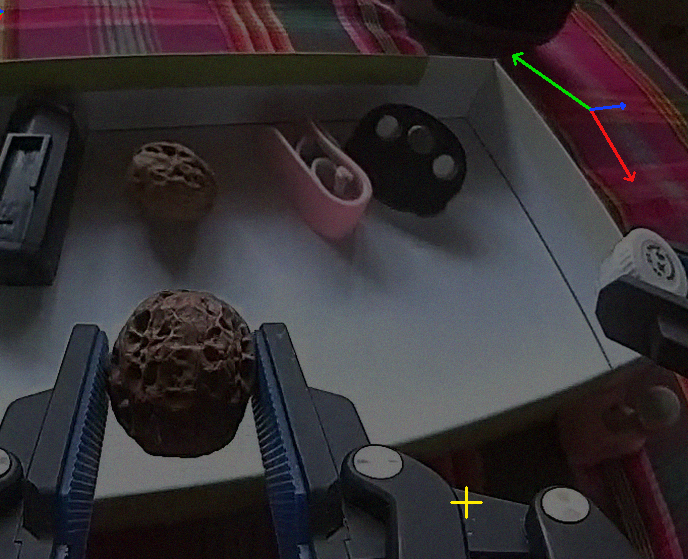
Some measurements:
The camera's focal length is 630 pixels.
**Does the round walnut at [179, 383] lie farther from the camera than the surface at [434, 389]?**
no

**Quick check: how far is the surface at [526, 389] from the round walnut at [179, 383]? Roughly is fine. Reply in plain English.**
Measured point to point, the surface at [526, 389] and the round walnut at [179, 383] are 144 mm apart.

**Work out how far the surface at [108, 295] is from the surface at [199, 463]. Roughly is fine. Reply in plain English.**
The distance of the surface at [108, 295] from the surface at [199, 463] is about 59 mm.

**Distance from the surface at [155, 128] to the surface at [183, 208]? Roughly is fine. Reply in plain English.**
The surface at [183, 208] and the surface at [155, 128] sit about 51 mm from each other.

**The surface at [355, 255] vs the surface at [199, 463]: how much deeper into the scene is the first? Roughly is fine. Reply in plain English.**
Taking the surface at [199, 463] as the reference, the surface at [355, 255] is farther away by 59 mm.

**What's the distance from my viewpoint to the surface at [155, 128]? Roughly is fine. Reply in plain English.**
In camera coordinates, the surface at [155, 128] has a depth of 223 mm.

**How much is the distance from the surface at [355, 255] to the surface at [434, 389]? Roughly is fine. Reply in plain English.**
The distance separating the surface at [355, 255] and the surface at [434, 389] is roughly 55 mm.

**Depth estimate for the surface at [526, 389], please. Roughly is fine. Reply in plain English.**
Measured from the camera, the surface at [526, 389] is 213 mm away.

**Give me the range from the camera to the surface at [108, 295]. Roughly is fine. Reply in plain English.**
By my estimate, the surface at [108, 295] is 180 mm from the camera.

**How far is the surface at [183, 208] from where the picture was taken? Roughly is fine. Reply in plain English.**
The range from the camera to the surface at [183, 208] is 191 mm.

